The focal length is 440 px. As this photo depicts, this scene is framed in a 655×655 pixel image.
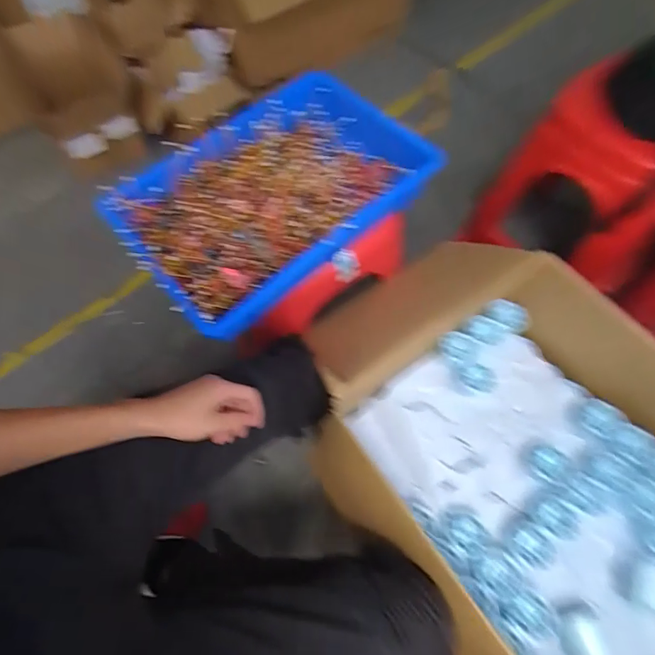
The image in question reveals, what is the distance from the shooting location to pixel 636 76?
31.25 inches

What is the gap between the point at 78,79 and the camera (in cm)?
116.5

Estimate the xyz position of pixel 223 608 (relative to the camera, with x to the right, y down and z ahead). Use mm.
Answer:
(-109, 291, 464)

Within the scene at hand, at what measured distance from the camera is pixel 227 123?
2.232 ft

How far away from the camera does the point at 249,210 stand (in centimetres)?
63.3

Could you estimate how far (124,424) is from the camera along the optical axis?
0.44 meters

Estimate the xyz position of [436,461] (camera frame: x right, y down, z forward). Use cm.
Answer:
(17.4, 21.4, 72.7)

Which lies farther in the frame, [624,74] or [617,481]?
[624,74]

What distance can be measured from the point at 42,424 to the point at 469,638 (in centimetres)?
50.3

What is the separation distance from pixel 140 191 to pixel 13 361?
649mm

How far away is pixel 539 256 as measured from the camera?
683 millimetres

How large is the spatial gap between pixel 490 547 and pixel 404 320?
34.4 centimetres

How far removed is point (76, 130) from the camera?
1.18 meters

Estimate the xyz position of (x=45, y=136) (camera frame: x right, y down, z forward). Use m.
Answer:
(-0.806, -0.546, 1.199)

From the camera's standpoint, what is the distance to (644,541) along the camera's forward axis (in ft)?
2.17

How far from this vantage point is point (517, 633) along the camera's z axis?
1.972 ft

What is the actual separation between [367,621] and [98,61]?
1.41 meters

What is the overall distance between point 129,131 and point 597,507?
134.1cm

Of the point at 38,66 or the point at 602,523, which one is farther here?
the point at 38,66

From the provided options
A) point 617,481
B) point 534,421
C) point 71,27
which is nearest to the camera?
point 617,481

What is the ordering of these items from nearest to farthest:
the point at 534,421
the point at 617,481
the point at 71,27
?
the point at 617,481 → the point at 534,421 → the point at 71,27

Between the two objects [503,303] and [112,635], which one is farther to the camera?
[503,303]

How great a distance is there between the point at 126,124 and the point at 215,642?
4.035 ft
